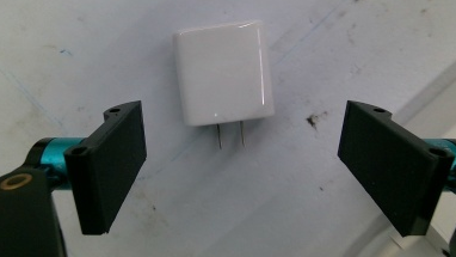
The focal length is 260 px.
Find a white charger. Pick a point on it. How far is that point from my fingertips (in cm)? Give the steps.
Where the fingertips would meet: at (242, 118), depth ≈ 11.2 cm
White charger: at (223, 73), depth ≈ 12.6 cm
Forward = object depth - fingertip depth = 12.6 - 11.2 = 1.4 cm
Right of the fingertips ≈ -0.8 cm
Down from the fingertips ≈ -2.1 cm
Total distance = √(forward² + right² + down²) = √(1.4² + (-0.8)² + (-2.1)²) = 2.6 cm
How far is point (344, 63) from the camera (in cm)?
15.6
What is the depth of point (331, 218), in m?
0.160
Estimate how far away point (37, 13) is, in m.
0.152
